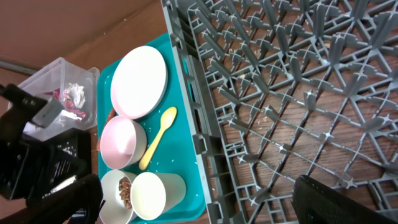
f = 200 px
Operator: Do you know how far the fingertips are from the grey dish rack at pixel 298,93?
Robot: The fingertips are 11.5 inches from the grey dish rack at pixel 298,93.
